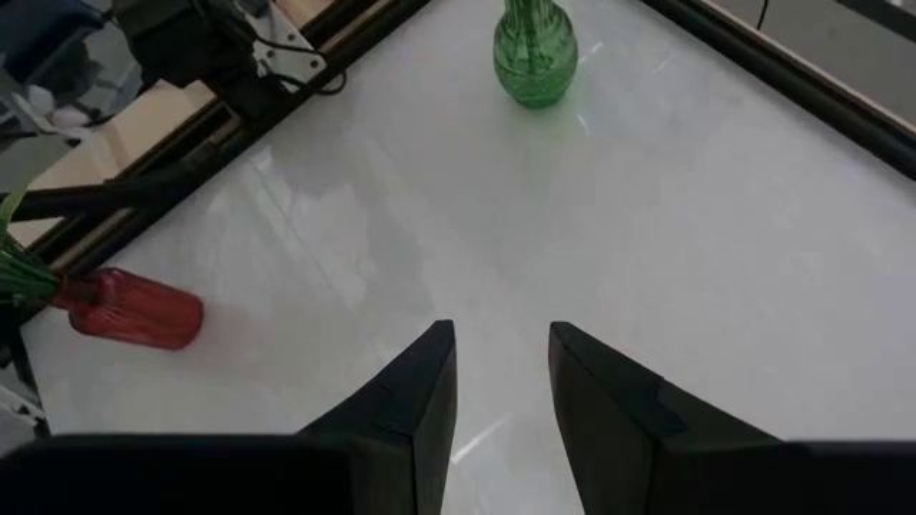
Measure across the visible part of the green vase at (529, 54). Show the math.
Physical span ~ 7.1 cm
Endpoints: (494, 54), (577, 54)
Span in the image = 577 - 494 = 83 px
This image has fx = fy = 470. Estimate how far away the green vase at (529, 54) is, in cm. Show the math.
Depth = focal length * physical span / span in the image = 470 * 7.1 / 83 = 40.2 cm
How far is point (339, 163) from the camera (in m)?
0.484
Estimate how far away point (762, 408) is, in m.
0.329
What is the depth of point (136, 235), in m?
0.514
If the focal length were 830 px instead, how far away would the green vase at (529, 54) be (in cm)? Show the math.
Depth = focal length * physical span / span in the image = 830 * 7.1 / 83 = 71.0 cm
